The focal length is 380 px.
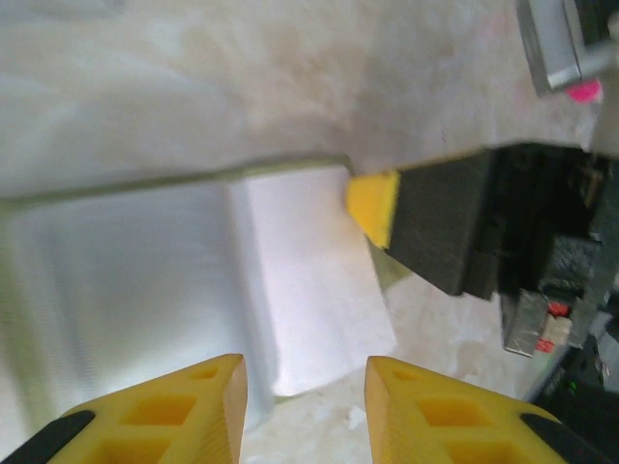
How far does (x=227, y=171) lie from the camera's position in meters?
0.164

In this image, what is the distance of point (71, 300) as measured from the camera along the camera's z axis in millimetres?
128

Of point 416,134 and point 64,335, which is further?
point 416,134

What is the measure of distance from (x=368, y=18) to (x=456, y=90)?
9.3 centimetres

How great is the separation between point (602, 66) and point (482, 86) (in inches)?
7.57

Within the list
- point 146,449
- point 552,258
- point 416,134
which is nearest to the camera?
point 146,449

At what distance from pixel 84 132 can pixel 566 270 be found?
16.4 cm

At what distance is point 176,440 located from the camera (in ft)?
0.185

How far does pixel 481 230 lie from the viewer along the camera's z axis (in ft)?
0.465

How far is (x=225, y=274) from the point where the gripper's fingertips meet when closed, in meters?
0.078

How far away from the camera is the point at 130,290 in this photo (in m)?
0.139

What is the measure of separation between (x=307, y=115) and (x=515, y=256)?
0.377 ft

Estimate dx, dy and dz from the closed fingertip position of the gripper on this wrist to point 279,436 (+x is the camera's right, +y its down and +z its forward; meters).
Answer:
(-0.012, 0.058, 0.080)

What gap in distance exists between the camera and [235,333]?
163 millimetres

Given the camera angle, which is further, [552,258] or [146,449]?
[552,258]

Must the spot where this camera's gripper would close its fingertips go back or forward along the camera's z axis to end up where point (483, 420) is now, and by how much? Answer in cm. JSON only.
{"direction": "back", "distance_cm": 2.9}

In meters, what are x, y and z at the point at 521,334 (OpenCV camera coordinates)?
(0.073, 0.033, 0.126)

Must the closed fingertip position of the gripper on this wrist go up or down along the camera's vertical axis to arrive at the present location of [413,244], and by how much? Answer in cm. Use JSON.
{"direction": "up", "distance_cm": 3.1}

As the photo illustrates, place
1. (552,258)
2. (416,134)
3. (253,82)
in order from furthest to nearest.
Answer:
(416,134)
(253,82)
(552,258)

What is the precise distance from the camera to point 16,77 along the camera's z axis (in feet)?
0.398

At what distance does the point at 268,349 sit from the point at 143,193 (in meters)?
0.086

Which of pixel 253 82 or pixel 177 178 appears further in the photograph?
pixel 253 82

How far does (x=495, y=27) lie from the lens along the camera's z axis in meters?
0.314

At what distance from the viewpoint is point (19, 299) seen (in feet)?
0.391

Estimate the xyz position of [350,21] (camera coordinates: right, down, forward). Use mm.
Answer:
(27, -120, 213)

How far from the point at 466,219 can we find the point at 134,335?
12.9cm

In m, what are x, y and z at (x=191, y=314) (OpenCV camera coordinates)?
(-0.044, 0.032, 0.152)
